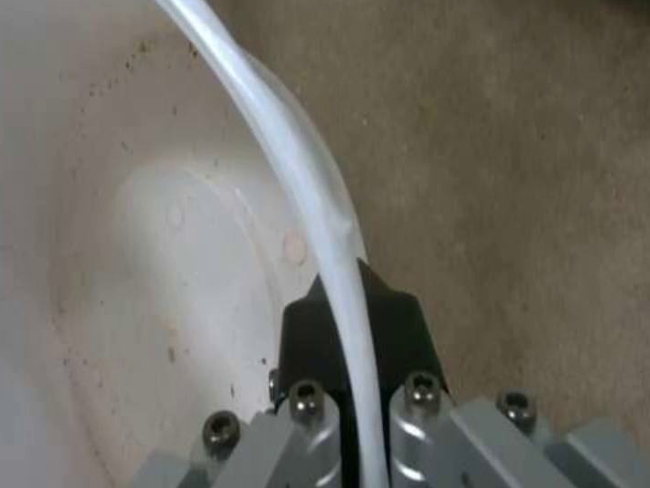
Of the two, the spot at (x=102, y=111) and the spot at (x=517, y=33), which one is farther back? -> the spot at (x=517, y=33)
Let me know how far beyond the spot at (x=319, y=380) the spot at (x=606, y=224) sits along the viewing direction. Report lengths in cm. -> Just about 47.0 cm.
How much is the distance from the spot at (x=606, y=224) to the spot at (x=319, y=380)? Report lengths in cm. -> roughly 59.2 cm
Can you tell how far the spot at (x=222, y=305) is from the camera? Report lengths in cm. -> 20.2 cm.
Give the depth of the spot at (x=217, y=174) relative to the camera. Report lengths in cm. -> Roughly 19.2 cm.
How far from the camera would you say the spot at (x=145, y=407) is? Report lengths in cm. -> The camera is 21.5 cm from the spot at (x=145, y=407).
